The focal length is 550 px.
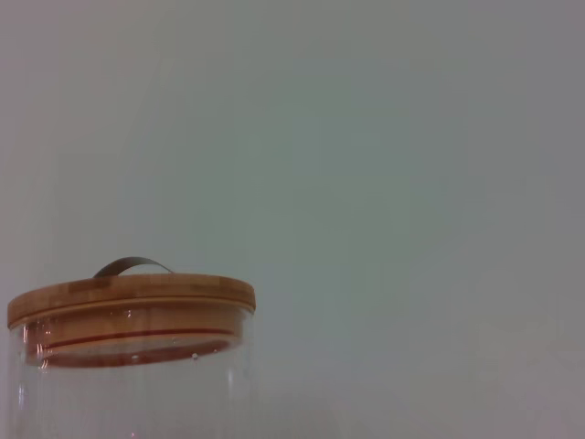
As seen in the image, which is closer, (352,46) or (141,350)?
(141,350)

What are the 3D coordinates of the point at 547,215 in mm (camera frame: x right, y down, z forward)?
(208, -5, 466)

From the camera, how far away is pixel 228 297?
1.077 feet

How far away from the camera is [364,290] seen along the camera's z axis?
1.560ft

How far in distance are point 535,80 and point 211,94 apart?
298 mm

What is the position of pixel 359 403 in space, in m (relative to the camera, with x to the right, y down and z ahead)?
(0.049, 0.149, 0.454)

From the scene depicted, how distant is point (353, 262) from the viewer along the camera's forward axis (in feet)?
1.584

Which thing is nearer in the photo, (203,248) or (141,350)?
(141,350)

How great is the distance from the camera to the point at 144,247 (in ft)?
1.704

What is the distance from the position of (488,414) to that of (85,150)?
17.25 inches

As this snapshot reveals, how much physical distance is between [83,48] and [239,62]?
16.7 cm

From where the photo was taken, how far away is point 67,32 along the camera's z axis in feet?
1.898

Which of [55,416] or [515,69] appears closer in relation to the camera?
[55,416]

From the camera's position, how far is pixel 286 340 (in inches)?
18.76

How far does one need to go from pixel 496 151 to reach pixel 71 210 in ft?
1.314

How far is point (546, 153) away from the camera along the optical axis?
47.7 centimetres

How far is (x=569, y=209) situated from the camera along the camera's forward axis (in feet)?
1.521

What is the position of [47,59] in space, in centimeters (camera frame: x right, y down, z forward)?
(-26.1, -16.8, 57.9)

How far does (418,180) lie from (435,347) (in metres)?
0.144

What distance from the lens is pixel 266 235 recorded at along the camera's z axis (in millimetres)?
502

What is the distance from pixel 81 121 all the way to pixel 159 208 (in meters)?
0.127
